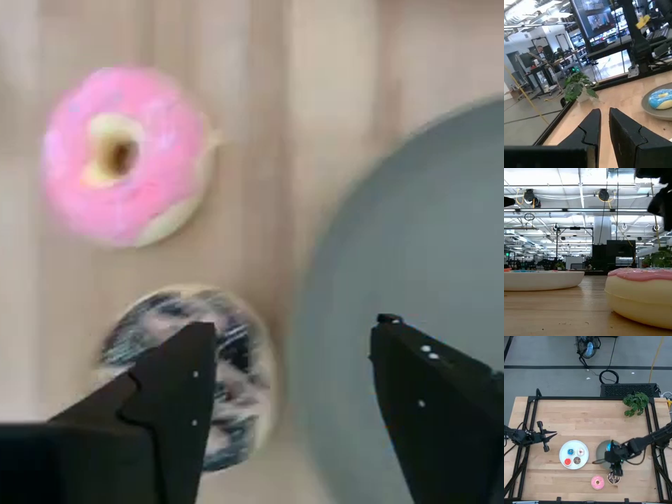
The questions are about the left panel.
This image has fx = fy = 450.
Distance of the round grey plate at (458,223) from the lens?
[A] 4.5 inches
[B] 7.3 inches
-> [B] 7.3 inches
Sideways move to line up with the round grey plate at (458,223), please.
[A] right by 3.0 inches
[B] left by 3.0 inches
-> [A] right by 3.0 inches
